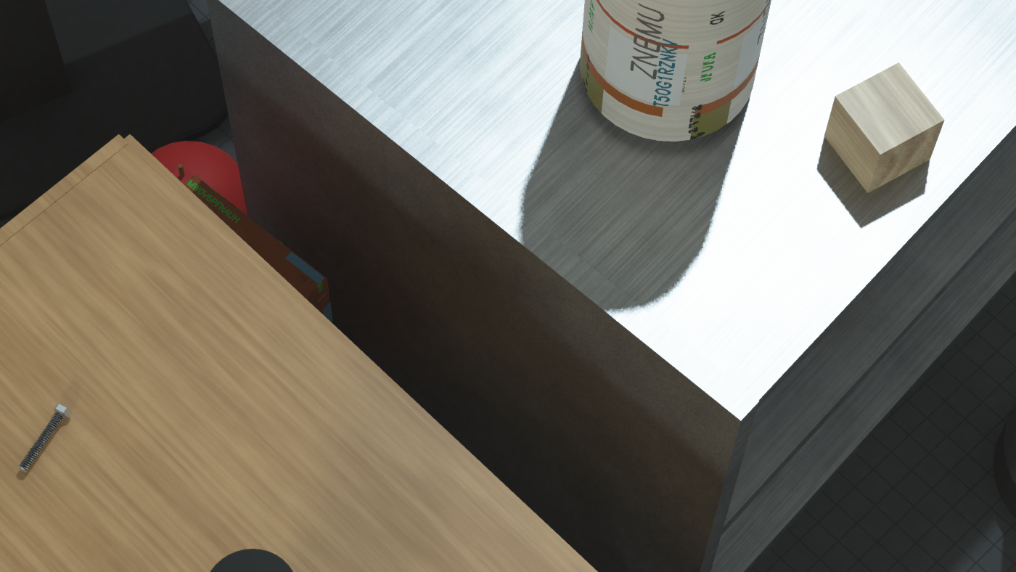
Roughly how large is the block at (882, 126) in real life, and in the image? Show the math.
Physical size ≈ 4.3 cm
Edges: (841, 158), (925, 95)
Apparent size = √((925 - 841)² + (158 - 95)²) = 105 px
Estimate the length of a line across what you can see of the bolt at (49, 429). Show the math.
Physical size ≈ 3.0 cm
Edges: (22, 471), (65, 406)
Apparent size = √((65 - 22)² + (471 - 406)²) = 78 px
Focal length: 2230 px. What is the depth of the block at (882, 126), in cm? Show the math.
Distance = focal length · physical size / apparent size = 2230 · 4.3 / 105 = 91.3 cm
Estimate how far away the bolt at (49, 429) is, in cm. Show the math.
Distance = focal length · physical size / apparent size = 2230 · 3.0 / 78 = 85.8 cm
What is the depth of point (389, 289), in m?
1.057
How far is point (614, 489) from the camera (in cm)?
102.8
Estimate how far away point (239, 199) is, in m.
1.188
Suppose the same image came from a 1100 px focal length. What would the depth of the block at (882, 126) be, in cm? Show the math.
Distance = focal length · physical size / apparent size = 1100 · 4.3 / 105 = 45.0 cm
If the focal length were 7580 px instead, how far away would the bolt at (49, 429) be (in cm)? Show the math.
Distance = focal length · physical size / apparent size = 7580 · 3.0 / 78 = 291.5 cm
